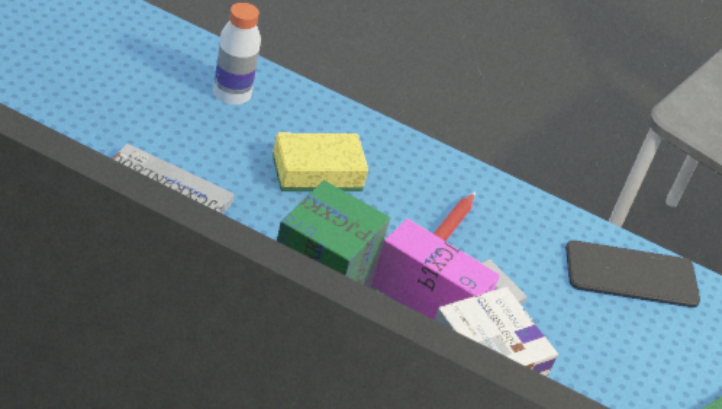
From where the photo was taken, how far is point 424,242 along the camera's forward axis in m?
1.135

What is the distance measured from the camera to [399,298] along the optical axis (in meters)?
1.156

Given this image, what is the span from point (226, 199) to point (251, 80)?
18.0cm

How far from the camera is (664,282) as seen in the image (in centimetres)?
141.6

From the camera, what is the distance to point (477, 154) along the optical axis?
9.744ft

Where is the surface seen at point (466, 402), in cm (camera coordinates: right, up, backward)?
(5.5, -10.3, -68.7)

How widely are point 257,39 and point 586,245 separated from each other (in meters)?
0.425

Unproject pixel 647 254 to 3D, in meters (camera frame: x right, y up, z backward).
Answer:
(0.315, -0.055, -1.443)

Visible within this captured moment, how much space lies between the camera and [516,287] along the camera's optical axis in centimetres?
136.4

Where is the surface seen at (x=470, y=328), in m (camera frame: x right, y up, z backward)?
(0.088, -0.099, -1.054)

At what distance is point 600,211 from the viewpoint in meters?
2.911

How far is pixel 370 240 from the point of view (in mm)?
1098

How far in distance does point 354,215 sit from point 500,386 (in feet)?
1.503

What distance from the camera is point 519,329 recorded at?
1.063 meters

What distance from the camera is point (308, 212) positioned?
110.5 cm
